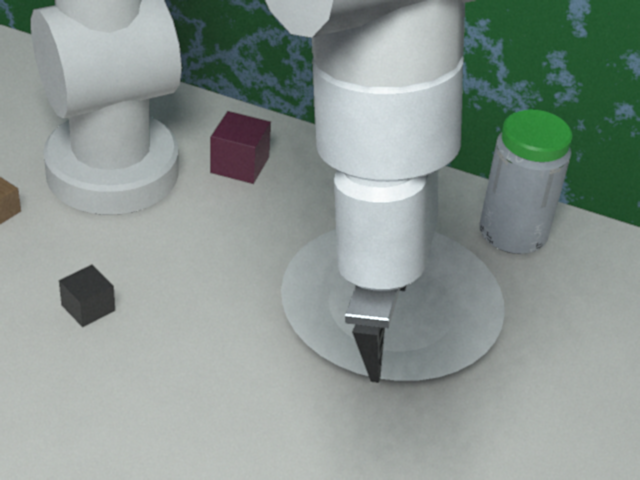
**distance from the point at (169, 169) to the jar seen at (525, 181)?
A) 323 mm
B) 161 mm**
A) 323 mm

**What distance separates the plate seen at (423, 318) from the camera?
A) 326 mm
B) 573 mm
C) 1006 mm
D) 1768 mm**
C) 1006 mm

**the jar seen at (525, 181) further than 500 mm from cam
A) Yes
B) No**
A) Yes

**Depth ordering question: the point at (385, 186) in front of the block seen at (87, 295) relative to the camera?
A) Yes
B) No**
A) Yes

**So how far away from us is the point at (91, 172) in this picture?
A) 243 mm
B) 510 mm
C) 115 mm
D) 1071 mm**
D) 1071 mm

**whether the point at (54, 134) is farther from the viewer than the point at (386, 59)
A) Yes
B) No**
A) Yes

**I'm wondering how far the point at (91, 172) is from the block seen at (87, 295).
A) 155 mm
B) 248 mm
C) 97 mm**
A) 155 mm

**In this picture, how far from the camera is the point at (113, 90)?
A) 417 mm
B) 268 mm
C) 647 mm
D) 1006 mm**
D) 1006 mm

